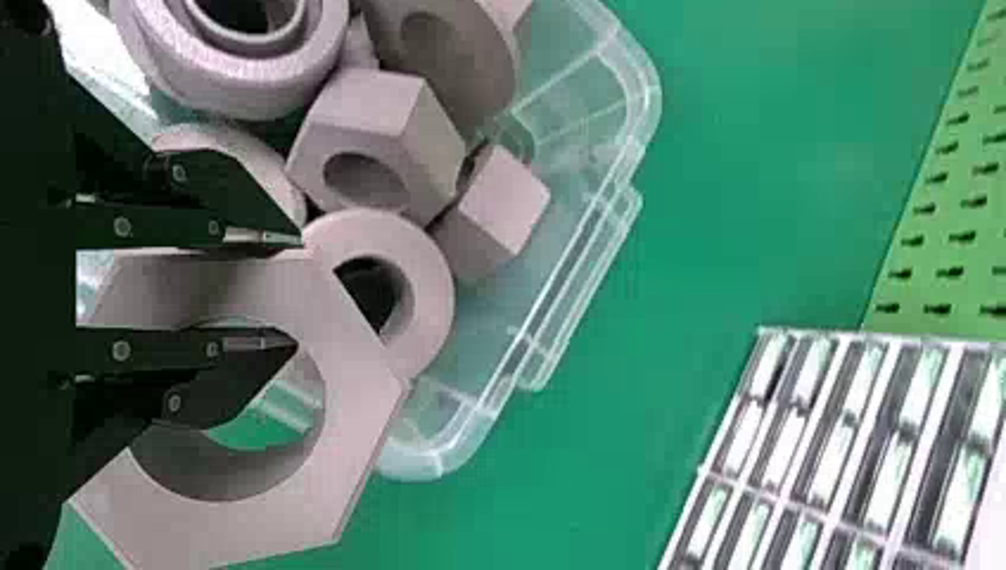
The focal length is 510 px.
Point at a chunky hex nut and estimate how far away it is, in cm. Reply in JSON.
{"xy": [371, 112], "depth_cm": 26.5}
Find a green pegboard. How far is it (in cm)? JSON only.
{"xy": [940, 281], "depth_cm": 57.7}
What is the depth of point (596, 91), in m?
0.334
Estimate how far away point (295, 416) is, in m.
0.224
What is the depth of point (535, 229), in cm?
33.6
